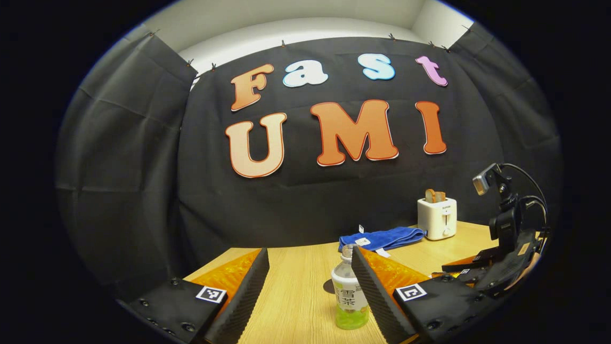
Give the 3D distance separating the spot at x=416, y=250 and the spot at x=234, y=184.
78.7 cm.

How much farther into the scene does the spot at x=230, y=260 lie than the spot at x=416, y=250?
12.5 cm.

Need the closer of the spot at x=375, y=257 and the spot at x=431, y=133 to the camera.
The spot at x=375, y=257.

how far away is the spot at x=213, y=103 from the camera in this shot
85.5 cm.

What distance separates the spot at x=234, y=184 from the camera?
71.6 cm.

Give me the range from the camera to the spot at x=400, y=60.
69.8 cm.

